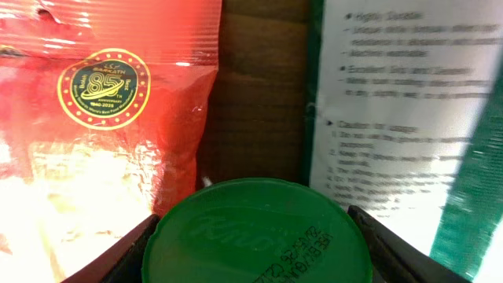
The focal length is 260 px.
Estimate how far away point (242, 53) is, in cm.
9.3
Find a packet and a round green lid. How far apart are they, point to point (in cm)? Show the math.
Packet: pixel (108, 61), depth: about 8.3 cm
Round green lid: pixel (257, 231), depth: about 7.0 cm
Gap across the image: about 7.0 cm
Depth gap = 8.3 - 7.0 = 1.3 cm
Straight-line distance = sqrt(gap across the image^2 + depth gap^2) = sqrt(7.0^2 + 1.3^2) = 7.1 cm
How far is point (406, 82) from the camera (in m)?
0.081
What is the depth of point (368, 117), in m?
0.087
